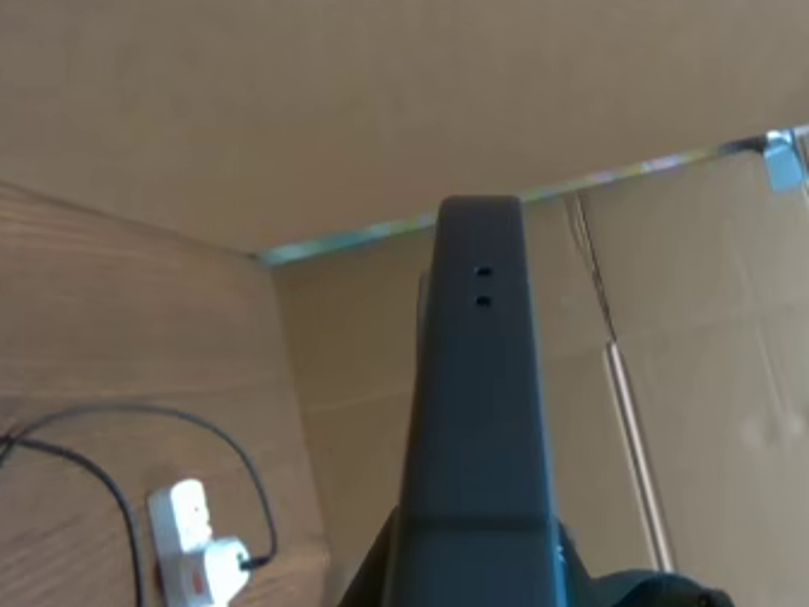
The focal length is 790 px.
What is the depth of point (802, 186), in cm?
102.8
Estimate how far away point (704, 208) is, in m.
1.042
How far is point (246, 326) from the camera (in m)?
0.983
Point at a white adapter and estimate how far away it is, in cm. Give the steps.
Position in the image: (205, 572)
Opposite edges: (167, 598), (243, 584)
Apparent span = sqrt((243 - 167)**2 + (598 - 584)**2) = 77 px
Actual span ~ 6.3 cm
Distance from the camera = focal length * actual span / apparent span = 790 * 6.3 / 77 = 64.6 cm
